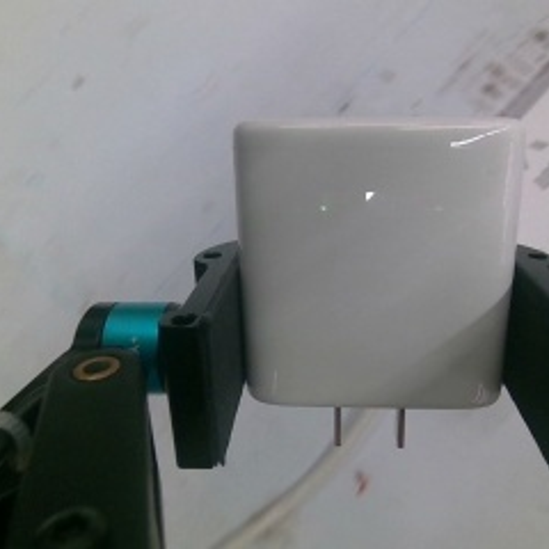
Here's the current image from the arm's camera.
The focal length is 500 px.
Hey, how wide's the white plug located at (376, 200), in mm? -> 48 mm
